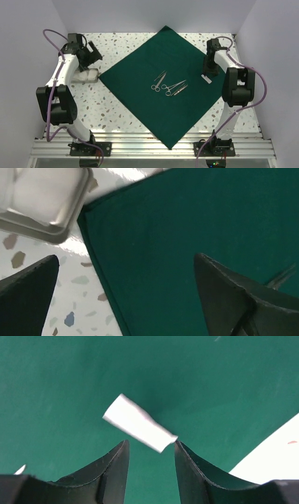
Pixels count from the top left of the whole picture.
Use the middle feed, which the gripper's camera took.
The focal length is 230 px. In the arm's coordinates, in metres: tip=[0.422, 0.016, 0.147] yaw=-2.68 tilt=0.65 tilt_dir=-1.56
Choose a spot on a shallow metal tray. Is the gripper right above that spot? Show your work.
Shallow metal tray: pixel (64, 230)
Going straight down, the gripper lands at: (95, 213)
Offset right in the image ≈ -0.034 m
Offset up in the image ≈ -0.013 m
Image right, in the arm's axes = (cos(yaw), sin(yaw)) = (cos(-2.68), sin(-2.68)) = (-0.895, -0.445)
Image up, in the arm's axes = (-sin(yaw), cos(yaw)) = (0.445, -0.895)
Move = offset right × image right + offset up × image up = -0.034 × (-0.895, -0.445) + (-0.013) × (0.445, -0.895) = (0.025, 0.027) m
Goal = tip + move = (0.422, 0.016) + (0.025, 0.027) = (0.447, 0.043) m
Distance to move = √(0.025² + 0.027²) = 0.037 m
Lined up (within 0.02 m)? 0.037 ≥ 0.02, so no
